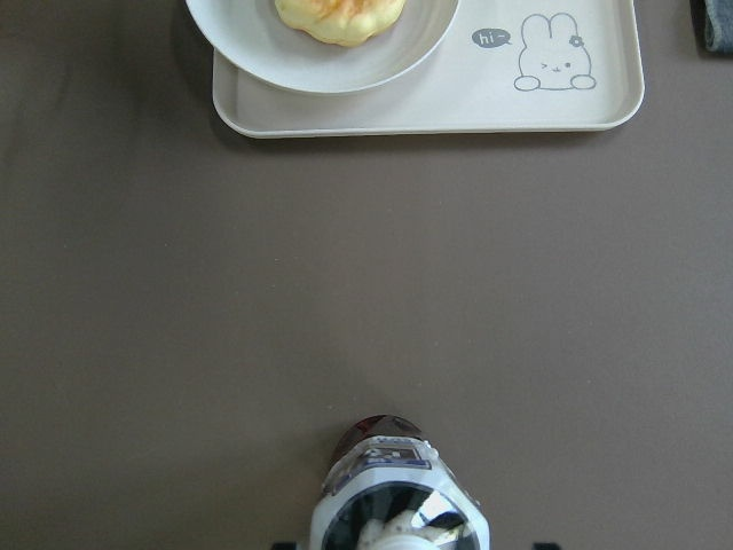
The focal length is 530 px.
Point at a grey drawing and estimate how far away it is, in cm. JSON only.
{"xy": [550, 62], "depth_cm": 39.0}
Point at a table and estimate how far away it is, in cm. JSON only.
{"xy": [173, 343], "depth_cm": 35.5}
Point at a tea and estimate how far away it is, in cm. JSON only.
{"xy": [394, 503], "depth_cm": 16.9}
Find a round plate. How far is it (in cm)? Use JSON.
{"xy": [241, 33], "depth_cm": 38.0}
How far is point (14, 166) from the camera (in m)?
0.378
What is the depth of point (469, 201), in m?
0.373
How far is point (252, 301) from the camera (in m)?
0.360
